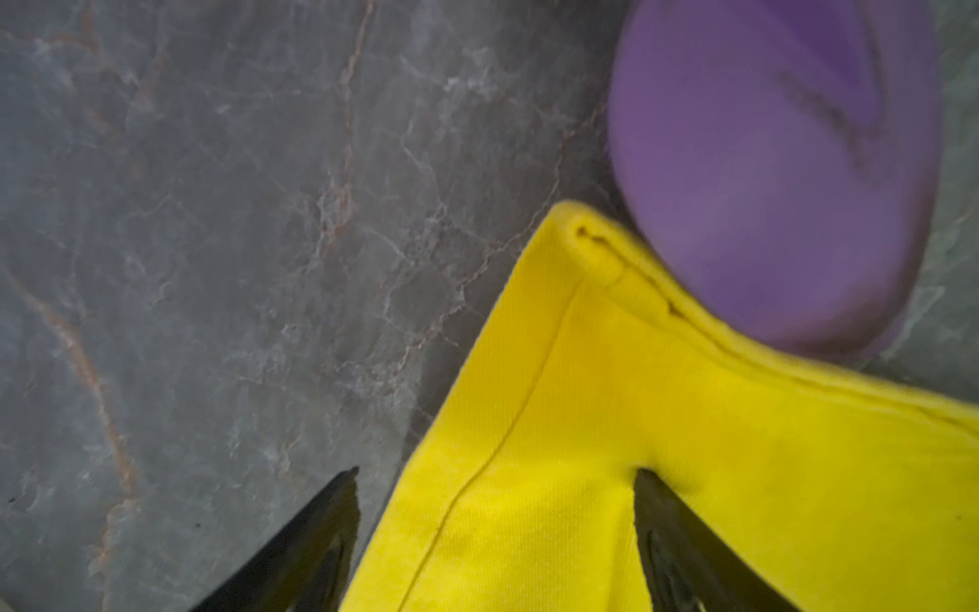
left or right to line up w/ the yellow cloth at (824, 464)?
Right
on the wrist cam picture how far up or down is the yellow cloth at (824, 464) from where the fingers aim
0.9cm up
